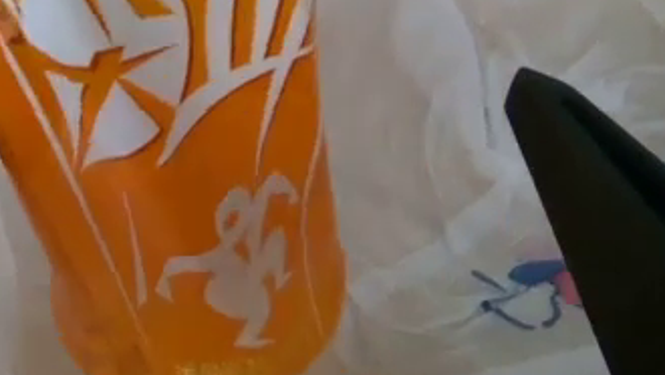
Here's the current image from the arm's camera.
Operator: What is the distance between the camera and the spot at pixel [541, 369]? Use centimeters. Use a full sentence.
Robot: The spot at pixel [541, 369] lies at roughly 15.2 cm from the camera.
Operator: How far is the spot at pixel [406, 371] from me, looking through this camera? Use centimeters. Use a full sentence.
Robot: The spot at pixel [406, 371] has a depth from the camera of 15.1 cm.
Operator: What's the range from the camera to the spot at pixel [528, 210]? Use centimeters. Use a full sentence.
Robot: The depth of the spot at pixel [528, 210] is 17.5 cm.
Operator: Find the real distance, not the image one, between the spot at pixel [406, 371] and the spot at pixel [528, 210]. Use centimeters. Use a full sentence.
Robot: From the spot at pixel [406, 371] to the spot at pixel [528, 210] it is 5.3 cm.
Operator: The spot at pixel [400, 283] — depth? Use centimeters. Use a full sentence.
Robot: Seen from the camera, the spot at pixel [400, 283] lies at a depth of 16.0 cm.
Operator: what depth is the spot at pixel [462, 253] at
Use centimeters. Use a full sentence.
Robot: Seen from the camera, the spot at pixel [462, 253] lies at a depth of 16.6 cm.
